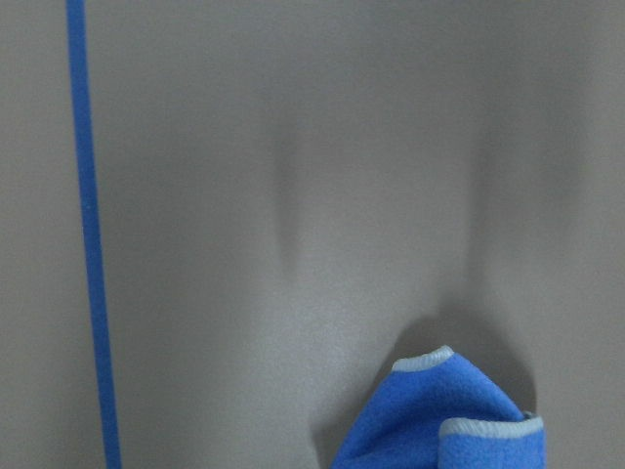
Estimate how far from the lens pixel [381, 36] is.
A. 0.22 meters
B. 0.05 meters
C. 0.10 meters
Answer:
A
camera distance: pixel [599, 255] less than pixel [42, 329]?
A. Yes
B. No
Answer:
A
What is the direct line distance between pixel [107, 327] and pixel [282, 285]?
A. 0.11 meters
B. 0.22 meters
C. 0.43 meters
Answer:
A
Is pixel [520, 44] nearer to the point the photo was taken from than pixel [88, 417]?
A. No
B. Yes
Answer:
B
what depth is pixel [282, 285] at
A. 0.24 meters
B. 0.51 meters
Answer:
A
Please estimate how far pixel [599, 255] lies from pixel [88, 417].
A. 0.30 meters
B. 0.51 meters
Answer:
A
